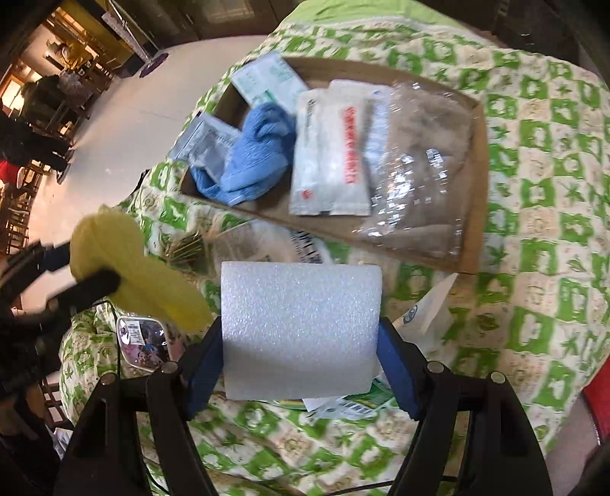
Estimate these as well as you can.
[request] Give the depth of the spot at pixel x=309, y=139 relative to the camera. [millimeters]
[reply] ~203 mm
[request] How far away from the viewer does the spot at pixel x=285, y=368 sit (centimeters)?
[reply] ~10 cm
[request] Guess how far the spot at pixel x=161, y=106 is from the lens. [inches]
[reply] ~38 in
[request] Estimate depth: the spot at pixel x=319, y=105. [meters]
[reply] ~0.20 m
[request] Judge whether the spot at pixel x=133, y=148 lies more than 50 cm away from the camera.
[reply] yes
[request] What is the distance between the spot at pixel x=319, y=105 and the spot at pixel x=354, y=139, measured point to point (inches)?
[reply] ~2 in
